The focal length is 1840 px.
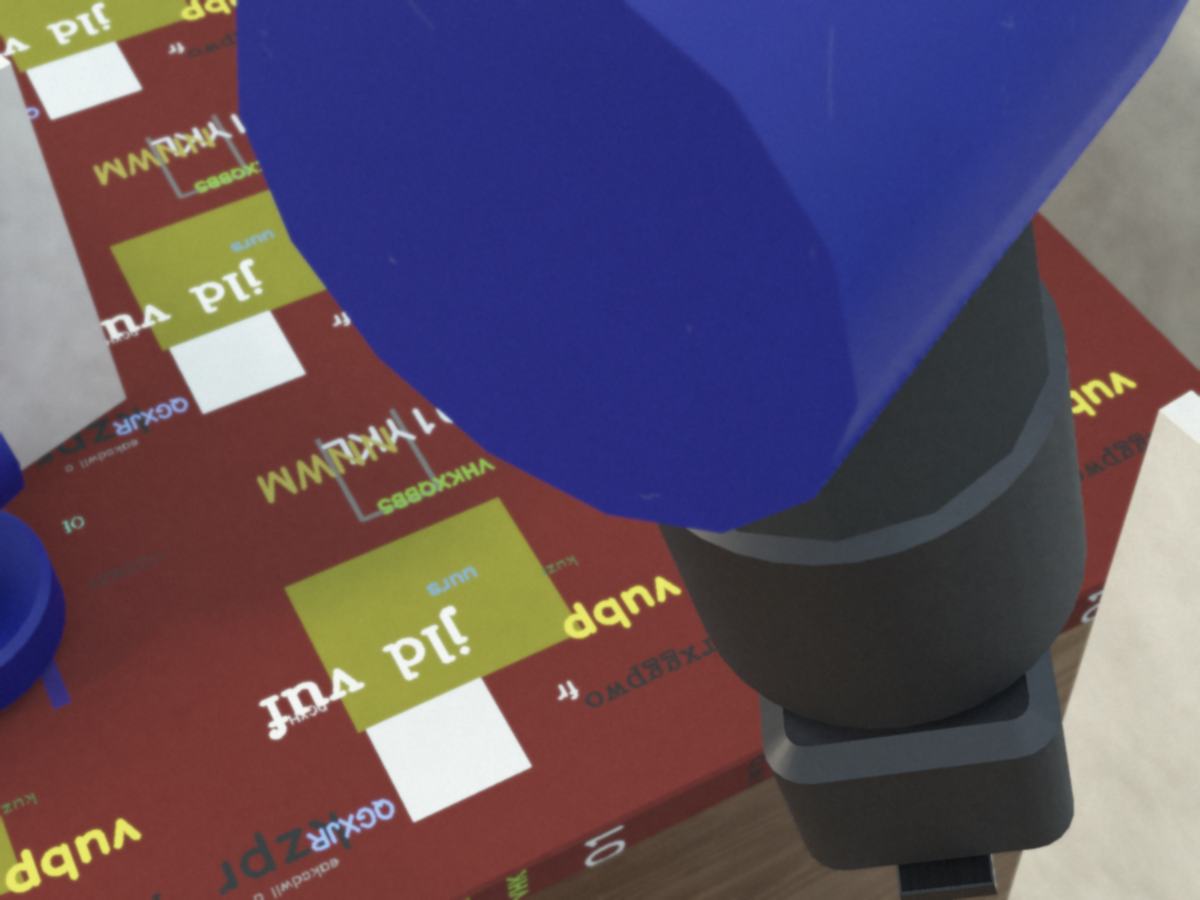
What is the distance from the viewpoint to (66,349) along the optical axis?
3.003 feet

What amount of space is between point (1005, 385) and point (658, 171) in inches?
3.56

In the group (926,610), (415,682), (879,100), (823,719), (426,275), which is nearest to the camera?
(879,100)

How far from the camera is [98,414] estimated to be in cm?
95.8

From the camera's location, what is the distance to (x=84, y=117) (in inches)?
43.88

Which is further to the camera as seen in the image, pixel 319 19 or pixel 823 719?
pixel 823 719

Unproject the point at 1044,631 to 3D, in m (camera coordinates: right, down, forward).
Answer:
(0.075, 0.031, 0.310)

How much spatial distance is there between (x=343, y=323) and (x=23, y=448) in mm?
180

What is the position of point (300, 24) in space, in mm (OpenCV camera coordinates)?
(-34, -48, 207)

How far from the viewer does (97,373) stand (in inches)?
37.04

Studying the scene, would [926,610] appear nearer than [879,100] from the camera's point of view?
No

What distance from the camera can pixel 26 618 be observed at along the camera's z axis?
836mm

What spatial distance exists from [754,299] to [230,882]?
0.652 meters

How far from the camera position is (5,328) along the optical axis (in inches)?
34.57

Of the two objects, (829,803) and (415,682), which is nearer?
(829,803)

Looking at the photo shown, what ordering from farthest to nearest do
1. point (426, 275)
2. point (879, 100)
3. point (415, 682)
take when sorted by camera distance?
point (415, 682)
point (426, 275)
point (879, 100)

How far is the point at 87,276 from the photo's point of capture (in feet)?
3.368

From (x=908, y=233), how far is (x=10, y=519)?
75.1 cm

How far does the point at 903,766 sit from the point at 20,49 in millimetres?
987

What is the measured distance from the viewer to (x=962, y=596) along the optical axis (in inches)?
11.23

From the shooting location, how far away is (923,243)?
19.6 cm

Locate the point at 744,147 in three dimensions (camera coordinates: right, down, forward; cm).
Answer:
(1.4, -2.9, 17.8)

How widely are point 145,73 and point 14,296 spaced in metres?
0.313
